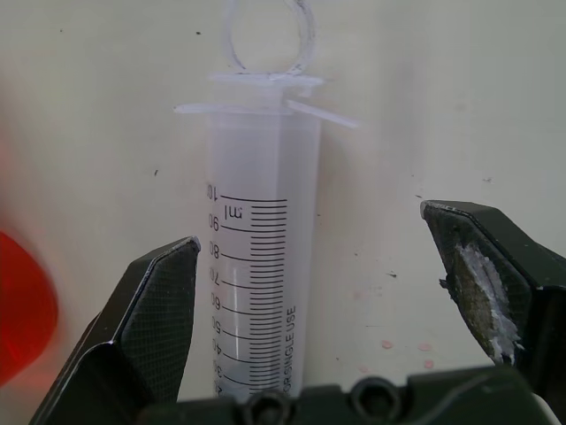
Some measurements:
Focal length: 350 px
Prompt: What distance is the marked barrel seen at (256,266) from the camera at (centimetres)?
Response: 11.3

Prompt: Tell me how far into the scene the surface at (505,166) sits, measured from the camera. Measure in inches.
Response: 4.7

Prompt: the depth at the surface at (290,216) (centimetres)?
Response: 10.7

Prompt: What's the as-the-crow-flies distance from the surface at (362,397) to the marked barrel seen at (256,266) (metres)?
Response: 0.060

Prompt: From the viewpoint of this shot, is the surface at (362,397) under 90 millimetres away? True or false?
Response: true

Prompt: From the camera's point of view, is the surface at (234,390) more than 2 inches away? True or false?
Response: true

